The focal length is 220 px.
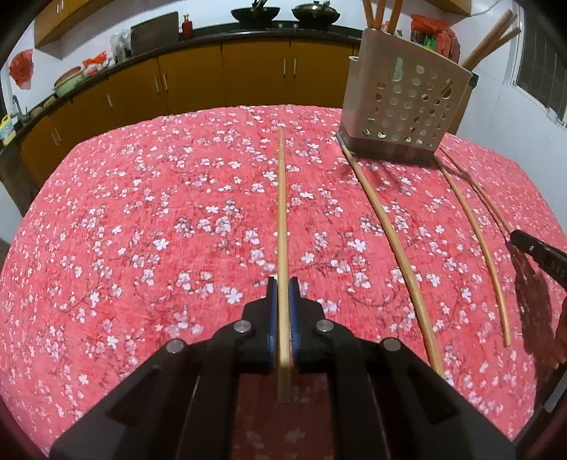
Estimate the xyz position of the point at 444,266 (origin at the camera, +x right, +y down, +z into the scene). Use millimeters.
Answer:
(133, 29, 142)

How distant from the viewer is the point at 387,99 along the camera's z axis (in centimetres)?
16.8

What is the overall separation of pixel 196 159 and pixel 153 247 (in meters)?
0.114

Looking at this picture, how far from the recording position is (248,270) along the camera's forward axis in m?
0.139

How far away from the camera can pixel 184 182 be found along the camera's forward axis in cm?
19.1

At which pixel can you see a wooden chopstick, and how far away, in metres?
[282, 205], 0.163 metres

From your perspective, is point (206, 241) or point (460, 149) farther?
point (460, 149)

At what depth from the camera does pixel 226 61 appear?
0.918m

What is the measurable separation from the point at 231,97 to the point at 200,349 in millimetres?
1380

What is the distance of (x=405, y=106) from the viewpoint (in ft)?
0.568

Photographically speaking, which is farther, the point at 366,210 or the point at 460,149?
the point at 460,149

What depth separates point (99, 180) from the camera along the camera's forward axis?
0.198m

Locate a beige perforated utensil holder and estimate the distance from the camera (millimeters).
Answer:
(404, 106), 172 millimeters

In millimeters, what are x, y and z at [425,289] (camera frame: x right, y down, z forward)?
(104, 43, 131)

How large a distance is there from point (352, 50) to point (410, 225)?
1339 mm

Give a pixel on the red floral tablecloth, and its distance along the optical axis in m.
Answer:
(142, 219), 0.162 m

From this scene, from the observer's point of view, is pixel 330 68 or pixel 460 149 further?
pixel 330 68

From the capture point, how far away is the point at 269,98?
45.46 inches

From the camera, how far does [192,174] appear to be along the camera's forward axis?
0.198m

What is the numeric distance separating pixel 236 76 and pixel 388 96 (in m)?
1.194
